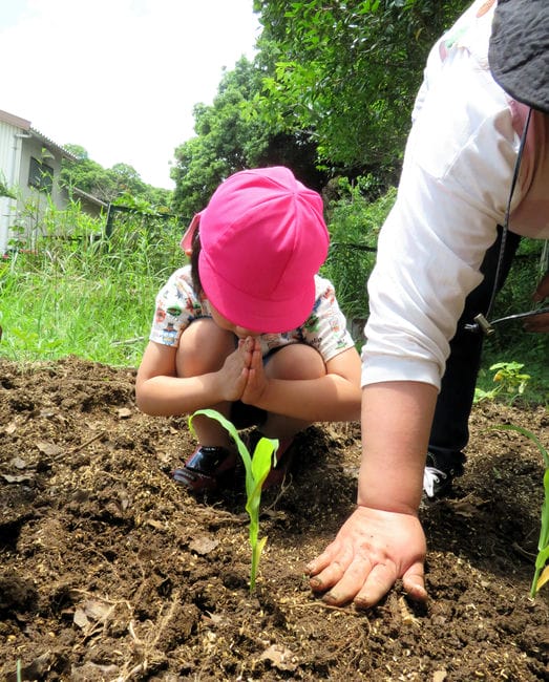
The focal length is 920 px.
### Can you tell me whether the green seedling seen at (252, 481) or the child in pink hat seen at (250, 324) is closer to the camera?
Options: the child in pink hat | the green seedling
the green seedling

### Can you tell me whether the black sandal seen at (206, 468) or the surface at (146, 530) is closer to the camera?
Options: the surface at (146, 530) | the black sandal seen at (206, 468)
the surface at (146, 530)

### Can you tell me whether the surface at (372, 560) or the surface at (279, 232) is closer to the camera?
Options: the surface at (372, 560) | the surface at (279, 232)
the surface at (372, 560)

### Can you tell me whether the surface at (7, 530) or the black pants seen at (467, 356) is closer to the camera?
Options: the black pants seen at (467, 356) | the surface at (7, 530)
the surface at (7, 530)

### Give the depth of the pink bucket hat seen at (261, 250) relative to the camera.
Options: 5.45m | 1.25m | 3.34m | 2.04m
1.25m

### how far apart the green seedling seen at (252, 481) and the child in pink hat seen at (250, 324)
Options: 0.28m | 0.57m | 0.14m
0.28m

